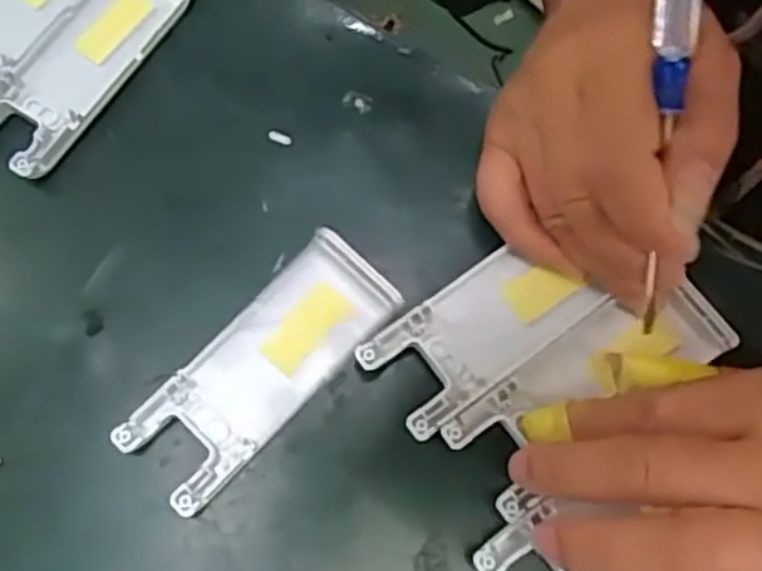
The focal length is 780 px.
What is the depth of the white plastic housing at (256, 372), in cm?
27.8
